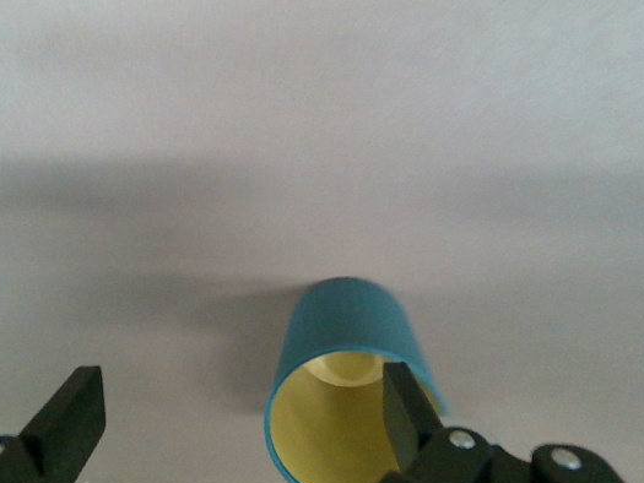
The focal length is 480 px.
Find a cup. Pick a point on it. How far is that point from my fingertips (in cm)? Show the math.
Where the fingertips would meet: pixel (246, 370), depth ≈ 16.4 cm
Cup: pixel (328, 441), depth ≈ 24.2 cm
Ahead = object depth − fingertip depth = 24.2 − 16.4 = 7.8 cm
Right of the fingertips ≈ 3.7 cm
Down from the fingertips ≈ 6.5 cm
Total distance = √(ahead² + right² + down²) = √(7.8² + 3.7² + 6.5²) = 10.8 cm
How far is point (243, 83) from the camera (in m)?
0.271
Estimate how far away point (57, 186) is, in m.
0.297
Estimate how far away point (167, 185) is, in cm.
28.8
